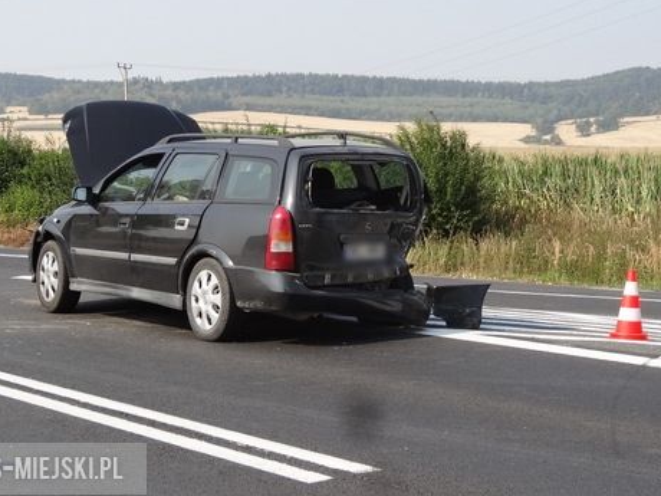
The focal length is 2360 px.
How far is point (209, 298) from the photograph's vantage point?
19.8 m

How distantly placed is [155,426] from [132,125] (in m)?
14.0

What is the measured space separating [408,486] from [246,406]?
3.64 meters

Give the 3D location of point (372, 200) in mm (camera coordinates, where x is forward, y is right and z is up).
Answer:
(21077, 379, 424)

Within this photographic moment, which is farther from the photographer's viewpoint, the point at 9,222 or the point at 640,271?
the point at 9,222

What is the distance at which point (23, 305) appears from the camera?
81.6ft

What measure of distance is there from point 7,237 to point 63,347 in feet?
104

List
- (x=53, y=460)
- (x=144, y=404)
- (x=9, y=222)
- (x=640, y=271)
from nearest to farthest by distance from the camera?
(x=53, y=460) → (x=144, y=404) → (x=640, y=271) → (x=9, y=222)

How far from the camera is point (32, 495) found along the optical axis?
36.7ft

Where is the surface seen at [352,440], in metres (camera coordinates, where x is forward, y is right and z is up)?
(13.01, 0.12, -1.06)

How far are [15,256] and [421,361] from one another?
870 inches

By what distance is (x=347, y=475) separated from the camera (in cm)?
1163

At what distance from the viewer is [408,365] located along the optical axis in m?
17.7

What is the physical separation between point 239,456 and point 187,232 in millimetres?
7963

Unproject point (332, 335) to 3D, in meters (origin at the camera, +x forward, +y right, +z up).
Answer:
(20.77, 0.02, -0.77)

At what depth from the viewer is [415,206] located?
827 inches

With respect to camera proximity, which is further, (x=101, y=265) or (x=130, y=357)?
(x=101, y=265)

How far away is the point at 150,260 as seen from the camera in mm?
20930

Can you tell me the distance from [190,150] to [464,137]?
23.9 metres

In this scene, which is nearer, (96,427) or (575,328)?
(96,427)

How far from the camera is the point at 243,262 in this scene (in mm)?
19175

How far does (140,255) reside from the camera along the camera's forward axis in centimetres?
2120

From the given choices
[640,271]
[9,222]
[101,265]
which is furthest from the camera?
[9,222]
